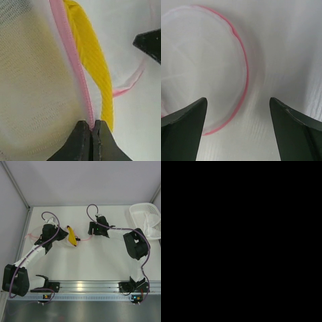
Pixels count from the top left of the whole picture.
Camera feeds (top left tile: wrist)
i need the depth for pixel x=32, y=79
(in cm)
That's 17.7 cm.
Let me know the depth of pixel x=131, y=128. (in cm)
It's roughly 34.7 cm from the lens.
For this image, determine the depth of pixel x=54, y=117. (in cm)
That's 16.9 cm.
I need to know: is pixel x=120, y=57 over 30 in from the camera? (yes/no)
no
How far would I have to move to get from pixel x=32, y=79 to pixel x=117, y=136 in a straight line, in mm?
Looks like 184 mm.
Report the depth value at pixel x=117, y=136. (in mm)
Approximately 335 mm.
